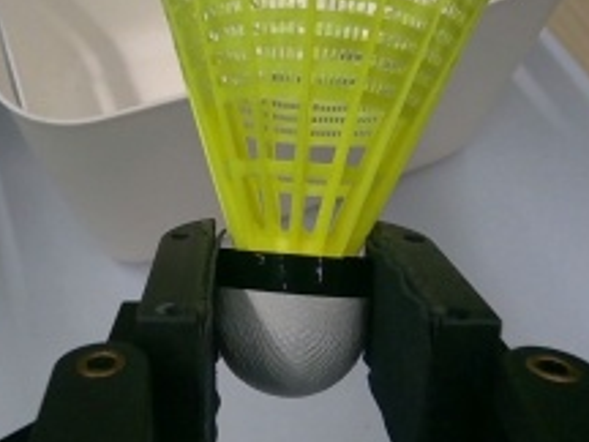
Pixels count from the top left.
Query: Point to the white plastic rectangular bin.
Result: (91, 61)
Query: Camera-to-surface at (74, 36) range (cm)? Number only.
Result: 37.2
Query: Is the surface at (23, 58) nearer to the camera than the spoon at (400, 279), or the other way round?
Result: No spoon in view.
